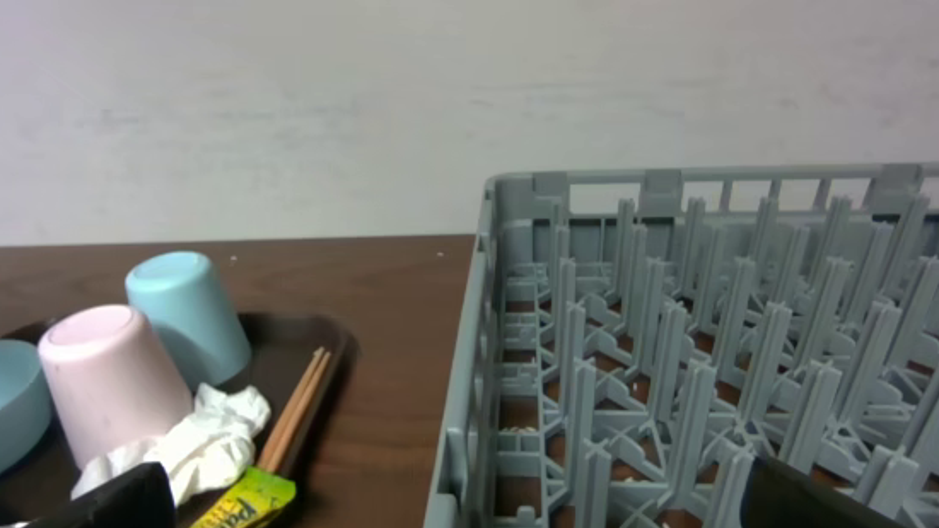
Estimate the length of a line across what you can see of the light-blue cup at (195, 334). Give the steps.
Real size ≈ 9.9 cm
Edges: (157, 257), (219, 382)
Size in pixels = √((219 − 157)² + (382 − 257)²) = 140 px
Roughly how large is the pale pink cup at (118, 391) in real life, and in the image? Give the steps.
Real size ≈ 8.4 cm
Edges: (85, 309), (138, 439)
Size in pixels = √((138 − 85)² + (439 − 309)²) = 140 px
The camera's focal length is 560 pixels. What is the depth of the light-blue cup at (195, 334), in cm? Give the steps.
Depth = focal length × real size / size in pixels = 560 × 9.9 / 140 = 39.6 cm
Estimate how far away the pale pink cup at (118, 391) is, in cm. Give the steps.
Depth = focal length × real size / size in pixels = 560 × 8.4 / 140 = 33.6 cm
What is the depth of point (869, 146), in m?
0.542
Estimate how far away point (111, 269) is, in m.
0.594
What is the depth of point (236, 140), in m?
0.583
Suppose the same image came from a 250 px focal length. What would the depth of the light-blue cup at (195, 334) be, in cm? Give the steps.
Depth = focal length × real size / size in pixels = 250 × 9.9 / 140 = 17.7 cm
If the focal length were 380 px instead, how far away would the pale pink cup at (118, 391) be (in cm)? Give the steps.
Depth = focal length × real size / size in pixels = 380 × 8.4 / 140 = 22.8 cm
